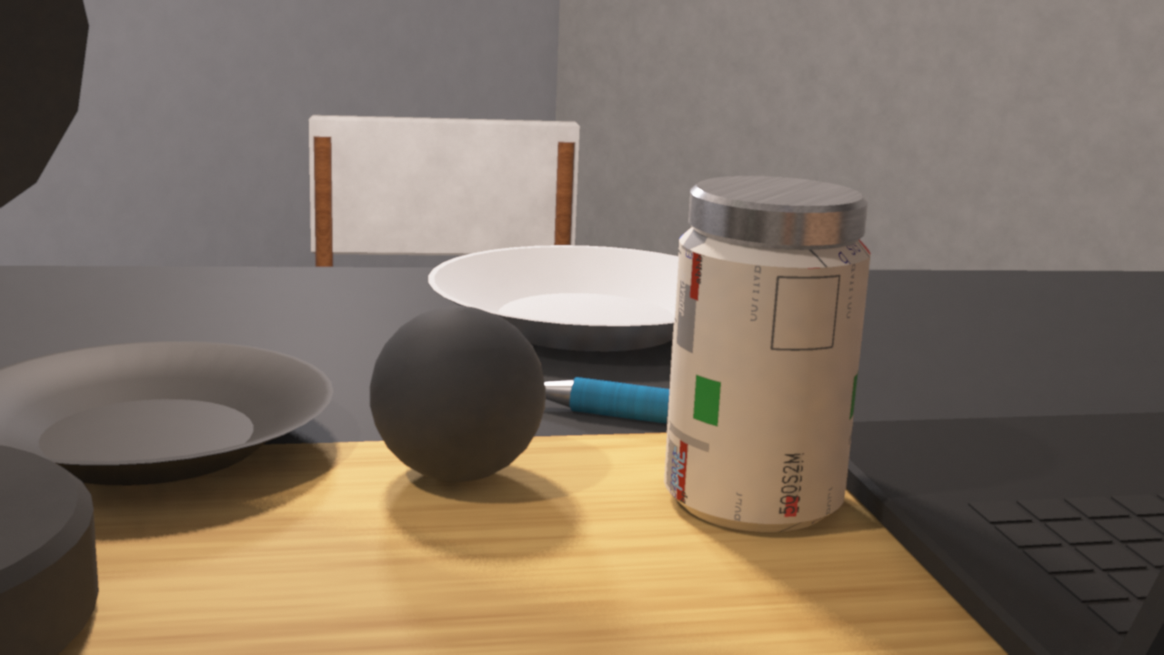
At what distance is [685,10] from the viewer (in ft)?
12.99

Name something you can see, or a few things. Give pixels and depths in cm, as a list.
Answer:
- jar (766, 350): 43.6 cm

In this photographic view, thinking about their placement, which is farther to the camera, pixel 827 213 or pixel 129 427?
pixel 129 427

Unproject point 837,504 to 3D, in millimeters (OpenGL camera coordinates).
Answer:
(93, -64, -468)

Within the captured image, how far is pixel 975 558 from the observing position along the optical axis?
42.1 centimetres

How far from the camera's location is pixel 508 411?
46.4 centimetres

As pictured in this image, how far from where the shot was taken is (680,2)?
3.96m

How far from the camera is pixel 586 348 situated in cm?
66.0

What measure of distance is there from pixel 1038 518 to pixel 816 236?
0.13 meters

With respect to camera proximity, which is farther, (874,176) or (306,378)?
(874,176)

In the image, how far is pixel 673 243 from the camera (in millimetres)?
4156

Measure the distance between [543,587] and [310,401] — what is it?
15.5 centimetres

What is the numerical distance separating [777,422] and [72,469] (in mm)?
252

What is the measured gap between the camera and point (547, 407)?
579 millimetres

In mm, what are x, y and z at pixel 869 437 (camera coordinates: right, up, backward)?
(117, -45, -525)

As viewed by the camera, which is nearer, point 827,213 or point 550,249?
point 827,213

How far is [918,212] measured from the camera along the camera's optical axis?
3.63 m

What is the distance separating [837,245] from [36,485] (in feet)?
0.87
